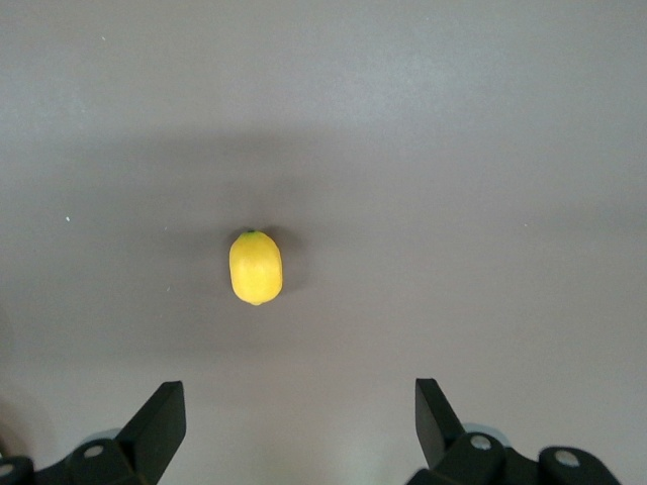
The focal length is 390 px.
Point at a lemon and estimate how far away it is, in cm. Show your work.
Pixel: (255, 257)
Opposite edges: (255, 230), (255, 304)
Size in pixels = 304 - 230 = 74 px
Actual size ≈ 8.7 cm
Depth = focal length × actual size / size in pixels = 390 × 8.7 / 74 = 45.9 cm
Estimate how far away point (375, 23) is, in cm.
41.4
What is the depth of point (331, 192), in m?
0.471
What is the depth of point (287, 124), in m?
0.446
